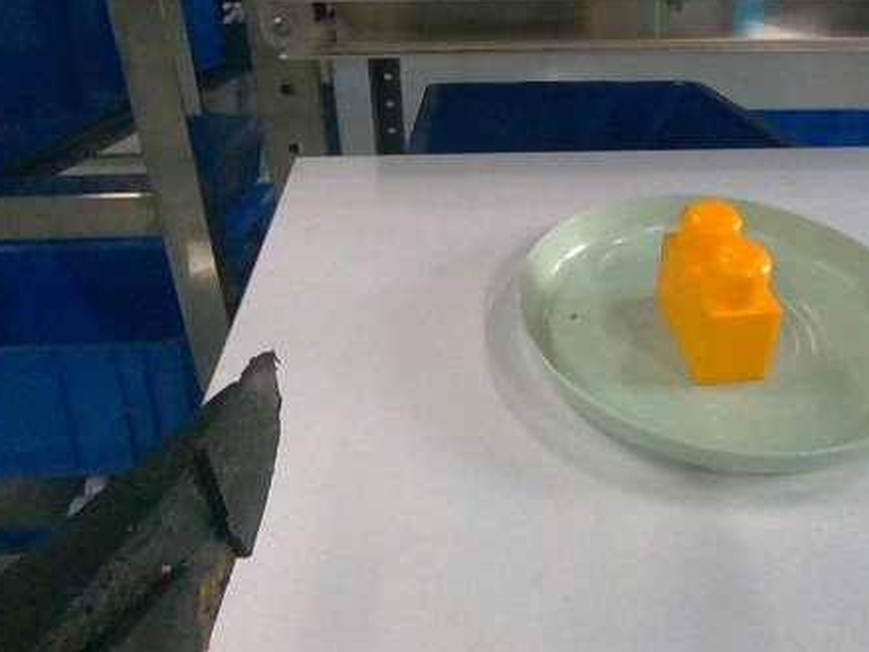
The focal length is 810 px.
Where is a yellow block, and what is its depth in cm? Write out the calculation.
Pixel: (715, 292)
Endpoints: (699, 201), (734, 380)
Size in the image = √((734 - 699)² + (380 - 201)²) = 182 px
Real size ≈ 7.7 cm
Depth = focal length × real size / size in the image = 810 × 7.7 / 182 = 34.3 cm
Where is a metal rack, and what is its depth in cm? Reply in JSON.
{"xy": [157, 54], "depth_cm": 54.4}
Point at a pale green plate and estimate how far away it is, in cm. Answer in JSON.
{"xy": [856, 393], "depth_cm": 33.1}
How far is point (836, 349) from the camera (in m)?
0.354
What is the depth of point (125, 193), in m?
0.605
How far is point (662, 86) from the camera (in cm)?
105.0
